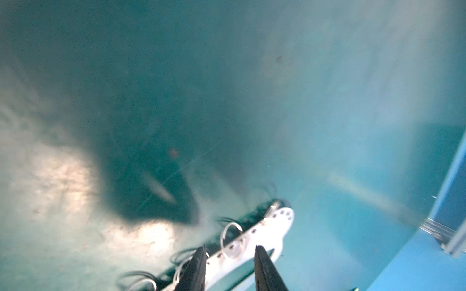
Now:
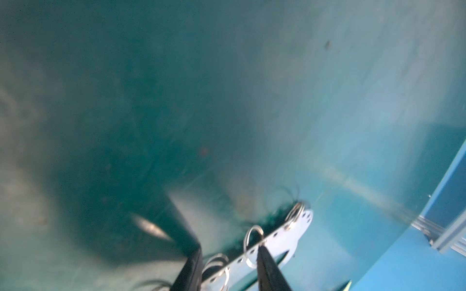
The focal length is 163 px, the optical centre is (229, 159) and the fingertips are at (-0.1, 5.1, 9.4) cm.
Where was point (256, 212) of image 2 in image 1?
[232, 208]
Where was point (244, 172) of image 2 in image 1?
[216, 171]
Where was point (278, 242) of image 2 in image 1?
[260, 239]
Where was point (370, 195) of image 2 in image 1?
[365, 195]
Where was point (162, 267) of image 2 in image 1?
[145, 259]
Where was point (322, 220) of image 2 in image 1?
[310, 219]
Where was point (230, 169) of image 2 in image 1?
[201, 168]
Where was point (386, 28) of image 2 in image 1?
[338, 41]
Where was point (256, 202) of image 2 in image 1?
[232, 199]
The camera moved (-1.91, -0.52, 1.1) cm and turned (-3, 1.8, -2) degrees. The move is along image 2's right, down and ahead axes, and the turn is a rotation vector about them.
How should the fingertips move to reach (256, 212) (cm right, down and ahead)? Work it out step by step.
Same point in image 1: (232, 208)
Lens distortion: small
With the camera's turn undone = (232, 208) rotated by (3, -1.8, 2) degrees = (225, 199)
Parallax in x = 225 − 256 = -31 px
Pixels from centre = 225 − 229 = -4 px
Depth = (focal length × move right − pixels from centre × move ahead) / parallax = (163 × (-1.91) − (-4) × 1.1) / (-31) = (-311.33 − (-4.4)) / (-31) = -306.93 / (-31) = 9.9 cm
Right of the camera ≈ 1.6 cm
Down from the camera ≈ 3.0 cm
Offset = (right, down, depth) − fingertips = (1.6, 3.0, 9.9) − (-0.1, 5.1, 9.4) = (1.7, -2.1, 0.5) cm
Between the fingers? maybe
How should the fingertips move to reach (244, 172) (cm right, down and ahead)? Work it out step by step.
Same point in image 1: (216, 171)
Lens distortion: small
With the camera's turn undone = (216, 171) rotated by (3, -1.8, 2) degrees = (211, 162)
Parallax in x = 211 − 244 = -33 px
Pixels from centre = 211 − 229 = -18 px
Depth = (focal length × move right − pixels from centre × move ahead) / parallax = (163 × (-1.91) − (-18) × 1.1) / (-33) = (-311.33 − (-19.8)) / (-33) = -291.53 / (-33) = 8.8 cm
Right of the camera = (x − centre x) × depth / focal length = (244 − 229) × 8.8 / 163 = 0.8 cm
Down from the camera = (y − centre y) × depth / focal length = (172 − 159) × 8.8 / 163 = 0.7 cm
Offset = (right, down, depth) − fingertips = (0.8, 0.7, 8.8) − (-0.1, 5.1, 9.4) = (0.9, -4.4, -0.6) cm
Between the fingers? no
